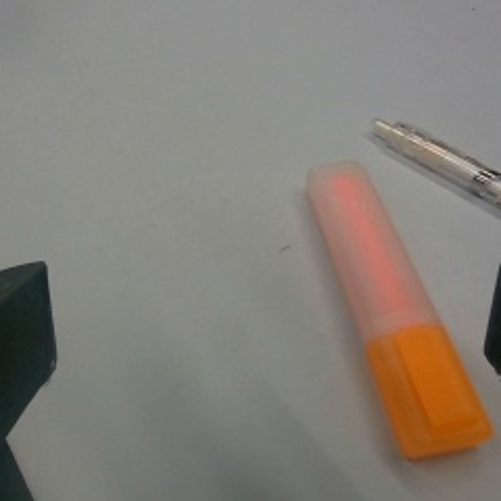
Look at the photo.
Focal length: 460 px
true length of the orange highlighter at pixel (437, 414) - 4.5 in.
